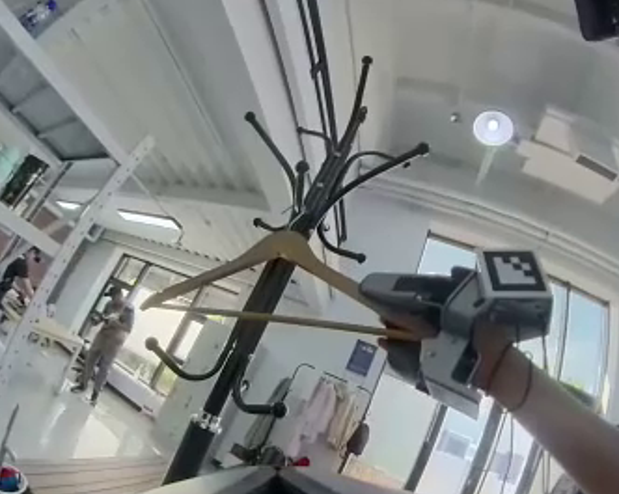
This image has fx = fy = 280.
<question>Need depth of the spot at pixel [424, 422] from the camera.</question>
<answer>302.1 centimetres</answer>
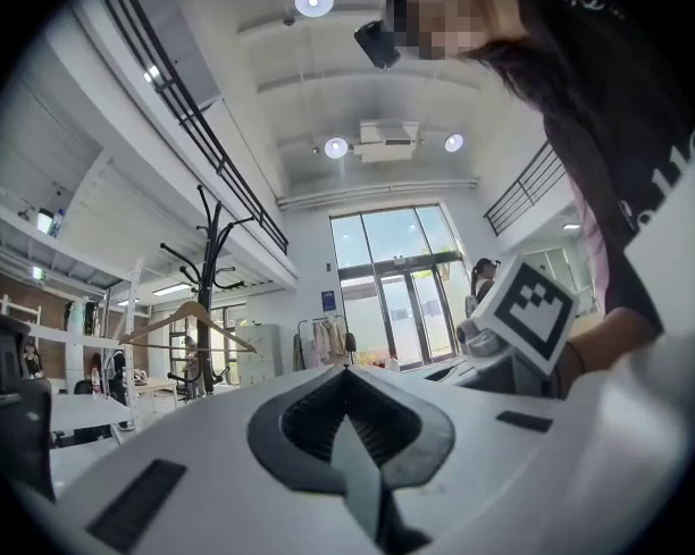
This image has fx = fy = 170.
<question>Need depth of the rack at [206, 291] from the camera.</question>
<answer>49.7 centimetres</answer>
